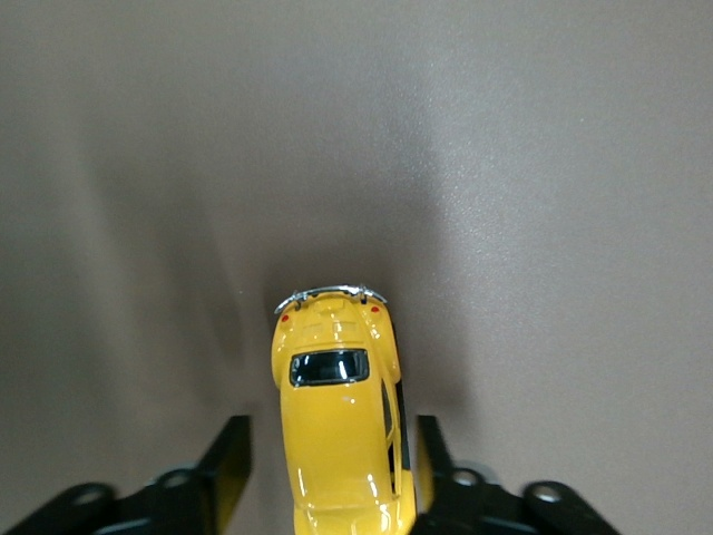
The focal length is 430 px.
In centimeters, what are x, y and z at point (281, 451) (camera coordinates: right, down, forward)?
(-3.3, 7.4, 17.8)

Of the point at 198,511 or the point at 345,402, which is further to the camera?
the point at 345,402

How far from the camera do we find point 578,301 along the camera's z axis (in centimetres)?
16.1

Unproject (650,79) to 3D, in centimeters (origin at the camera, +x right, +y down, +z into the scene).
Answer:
(10.1, -6.7, 14.9)

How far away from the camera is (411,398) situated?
17.2 centimetres

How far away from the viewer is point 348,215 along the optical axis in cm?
16.1

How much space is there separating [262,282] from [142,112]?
77mm

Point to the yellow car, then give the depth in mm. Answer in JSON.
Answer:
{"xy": [333, 385], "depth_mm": 142}

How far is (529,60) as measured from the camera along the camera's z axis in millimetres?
150

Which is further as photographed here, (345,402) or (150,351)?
(150,351)

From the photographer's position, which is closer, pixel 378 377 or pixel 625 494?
pixel 378 377

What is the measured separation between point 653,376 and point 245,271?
16.2cm

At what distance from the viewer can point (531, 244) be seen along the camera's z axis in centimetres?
15.9

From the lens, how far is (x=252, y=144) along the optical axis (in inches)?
6.26

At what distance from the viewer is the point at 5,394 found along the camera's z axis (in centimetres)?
17.9

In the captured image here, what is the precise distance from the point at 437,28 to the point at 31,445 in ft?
0.76

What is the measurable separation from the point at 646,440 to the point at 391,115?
0.524ft

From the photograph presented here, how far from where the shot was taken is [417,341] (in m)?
0.17
